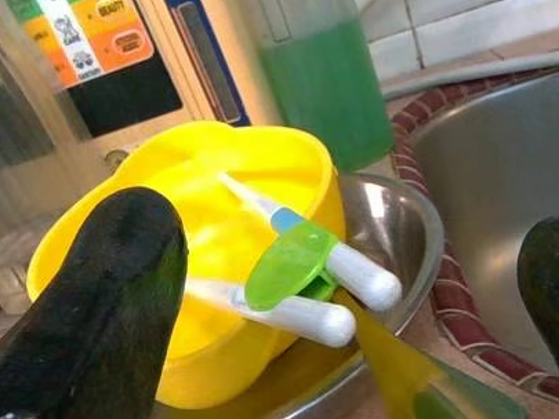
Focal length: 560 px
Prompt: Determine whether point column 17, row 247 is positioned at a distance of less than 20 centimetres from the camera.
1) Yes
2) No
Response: 2

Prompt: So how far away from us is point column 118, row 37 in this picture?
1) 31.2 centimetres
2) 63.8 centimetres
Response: 1

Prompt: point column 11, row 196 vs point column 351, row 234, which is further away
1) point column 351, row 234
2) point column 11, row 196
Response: 2

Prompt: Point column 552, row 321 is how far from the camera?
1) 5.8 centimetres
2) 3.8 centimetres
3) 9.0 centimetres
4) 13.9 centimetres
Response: 3

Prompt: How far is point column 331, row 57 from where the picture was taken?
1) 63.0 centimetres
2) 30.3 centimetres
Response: 2

